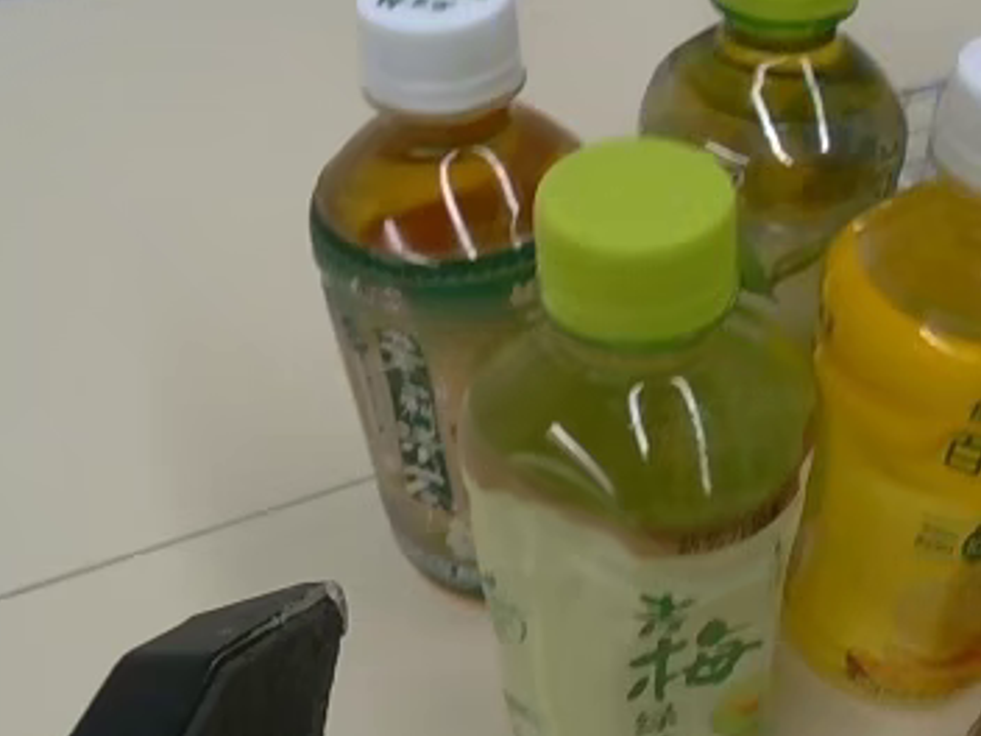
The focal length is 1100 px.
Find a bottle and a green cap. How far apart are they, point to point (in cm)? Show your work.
Bottle: pixel (639, 427), depth ≈ 17.1 cm
Green cap: pixel (634, 210), depth ≈ 15.7 cm
Offset across the image ≈ 3.0 cm
Depth offset = 17.1 − 15.7 = 1.4 cm
Straight-line distance = √(offset across the image² + depth offset²) = √(3.0² + 1.4²) = 3.3 cm
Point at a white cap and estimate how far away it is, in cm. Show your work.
Location: (436, 20)
Edge pixels: (360, 42), (516, 30)
Apparent span = √((516 − 360)² + (42 − 30)²) = 156 px
Actual span ≈ 2.8 cm
Distance from the camera = focal length × actual span / apparent span = 1100 × 2.8 / 156 = 19.7 cm
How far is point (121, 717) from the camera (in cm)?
7.0
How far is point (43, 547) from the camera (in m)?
0.313
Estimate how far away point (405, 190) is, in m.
0.216
